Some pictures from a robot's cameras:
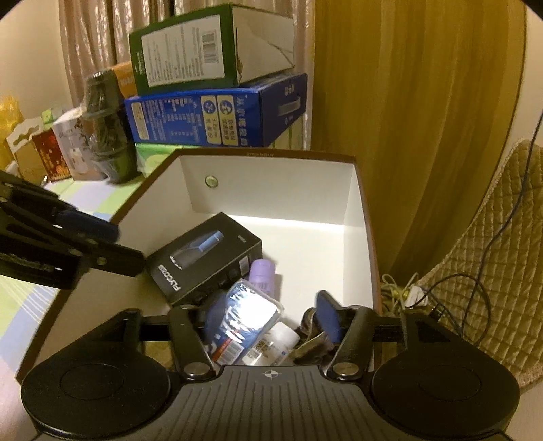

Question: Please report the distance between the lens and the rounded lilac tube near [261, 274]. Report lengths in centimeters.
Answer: 28.2cm

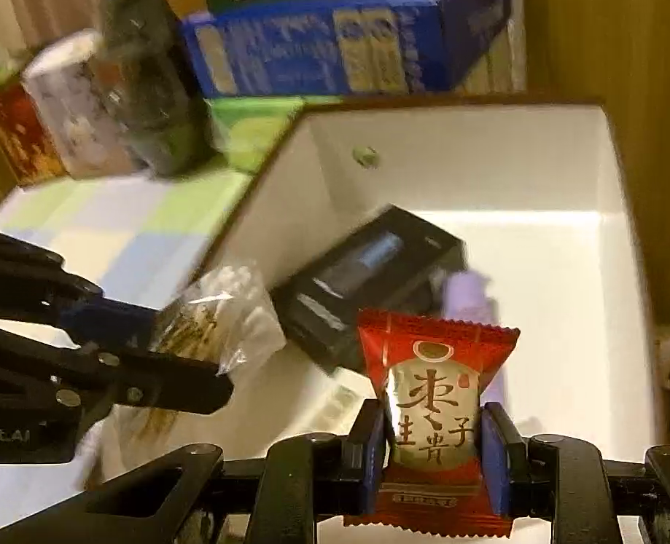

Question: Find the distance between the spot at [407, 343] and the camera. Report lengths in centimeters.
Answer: 14.7cm

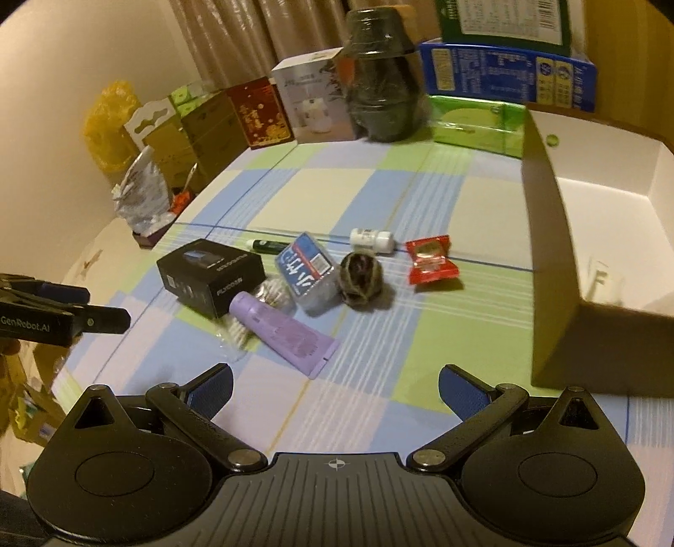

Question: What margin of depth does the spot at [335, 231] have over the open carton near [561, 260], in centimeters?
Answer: 23.1cm

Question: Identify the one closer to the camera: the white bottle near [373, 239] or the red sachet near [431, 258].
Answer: the red sachet

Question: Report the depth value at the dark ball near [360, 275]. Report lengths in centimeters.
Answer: 30.5cm

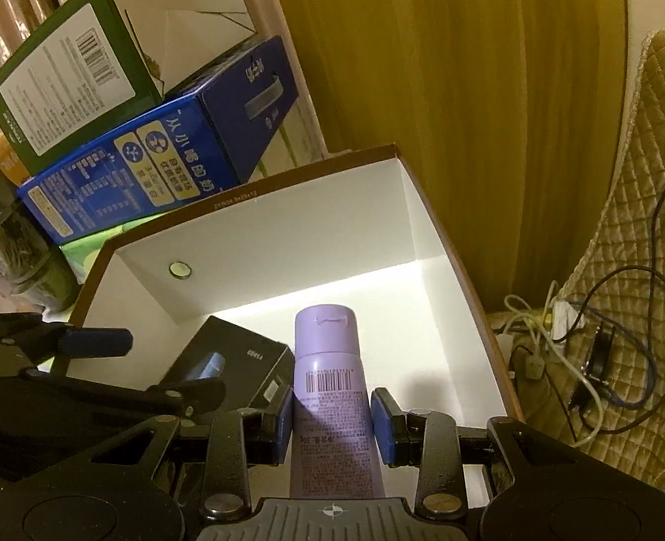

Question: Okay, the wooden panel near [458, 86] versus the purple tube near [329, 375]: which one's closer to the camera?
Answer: the purple tube

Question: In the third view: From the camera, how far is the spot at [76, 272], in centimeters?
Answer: 121.7cm

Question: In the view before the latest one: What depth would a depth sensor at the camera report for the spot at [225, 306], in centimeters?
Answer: 32.7cm

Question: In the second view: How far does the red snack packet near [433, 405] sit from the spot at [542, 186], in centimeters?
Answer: 34.7cm

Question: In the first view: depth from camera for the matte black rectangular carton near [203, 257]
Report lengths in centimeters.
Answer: 28.0cm

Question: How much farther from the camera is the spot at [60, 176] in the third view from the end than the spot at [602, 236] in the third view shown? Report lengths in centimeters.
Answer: 46.8cm

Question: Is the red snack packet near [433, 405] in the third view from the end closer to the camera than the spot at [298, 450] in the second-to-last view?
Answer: yep

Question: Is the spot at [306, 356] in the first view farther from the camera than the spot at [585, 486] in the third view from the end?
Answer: yep

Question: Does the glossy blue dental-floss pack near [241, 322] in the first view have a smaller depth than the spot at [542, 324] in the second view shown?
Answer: yep

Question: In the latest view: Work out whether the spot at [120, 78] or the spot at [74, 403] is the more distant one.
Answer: the spot at [120, 78]

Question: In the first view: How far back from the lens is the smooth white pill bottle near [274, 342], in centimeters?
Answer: 20.0cm

